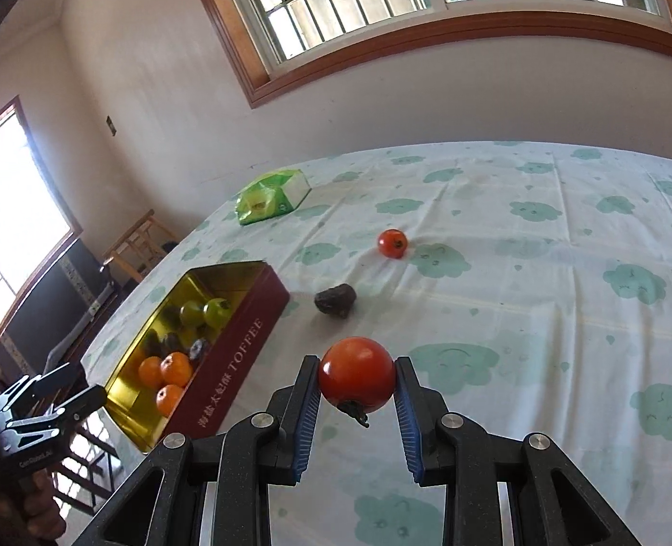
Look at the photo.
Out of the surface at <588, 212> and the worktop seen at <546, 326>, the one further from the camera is the surface at <588, 212>.
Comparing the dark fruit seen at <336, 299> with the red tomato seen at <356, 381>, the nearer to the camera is the red tomato.
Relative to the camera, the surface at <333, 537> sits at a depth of 13.1 centimeters.
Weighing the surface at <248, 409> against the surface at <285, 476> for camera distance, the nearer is the surface at <285, 476>.
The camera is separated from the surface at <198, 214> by 191.6 centimeters.
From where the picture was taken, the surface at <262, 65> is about 94.0 centimeters away.
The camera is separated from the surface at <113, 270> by 212.6 centimeters.
